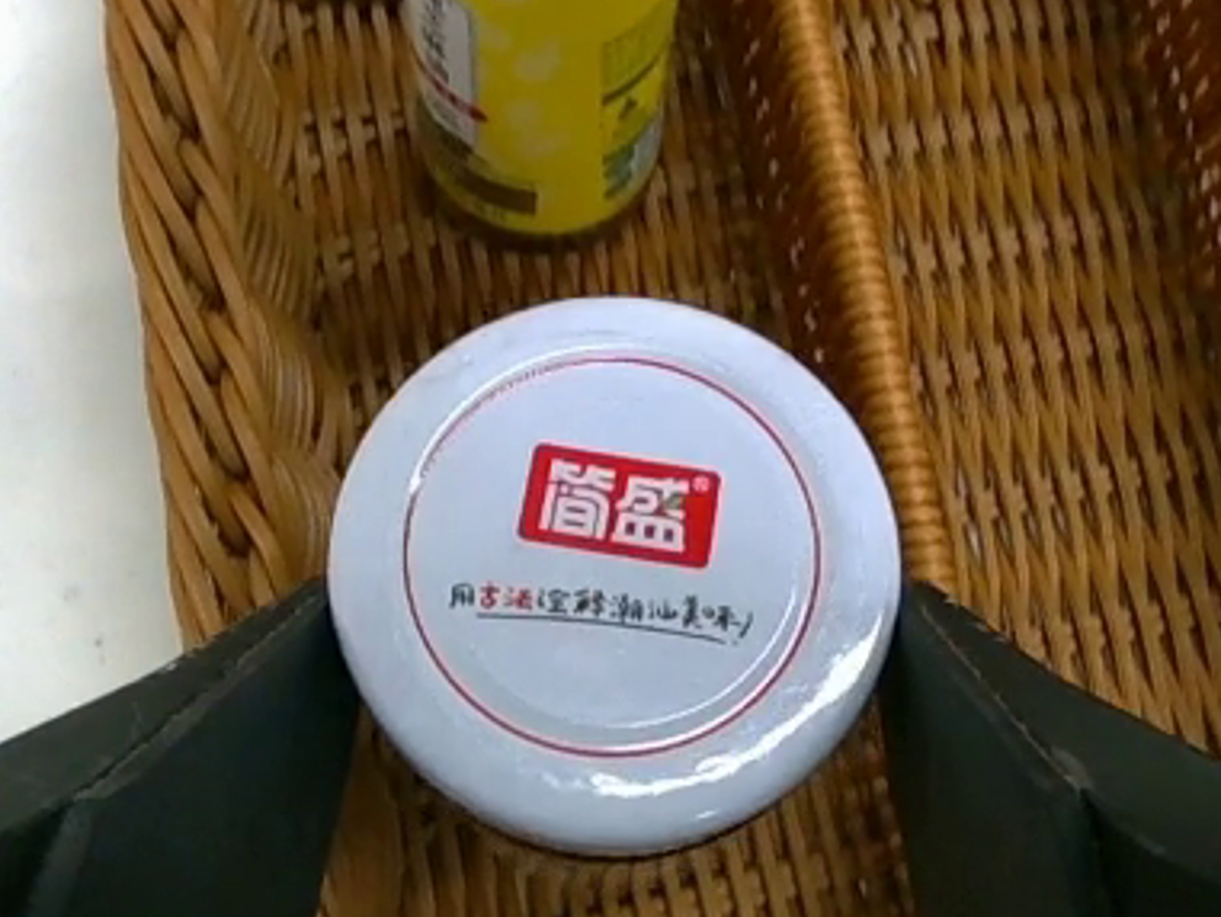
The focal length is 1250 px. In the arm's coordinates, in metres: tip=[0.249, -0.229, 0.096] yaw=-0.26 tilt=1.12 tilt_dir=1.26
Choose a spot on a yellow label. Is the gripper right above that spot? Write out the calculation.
Yellow label: at (539, 20)
Spot straight below the gripper: (616, 608)
Gap right in the picture ≈ -0.011 m
Gap up in the picture ≈ 0.075 m
Picture right, in the arm's axes = (cos(yaw), sin(yaw)) = (cos(-0.26), sin(-0.26)) = (0.966, -0.257)
Picture up, in the arm's axes = (-sin(yaw), cos(yaw)) = (0.257, 0.966)
Move = gap right × picture right + gap up × picture up = -0.011 × (0.966, -0.257) + 0.075 × (0.257, 0.966) = (0.009, 0.075) m
Target = tip + move = (0.249, -0.229) + (0.009, 0.075) = (0.258, -0.154) m
Length of the move = √(0.009² + 0.075²) = 0.076 m
Lined up (within 0.02 m)? 0.076 ≥ 0.02, so no
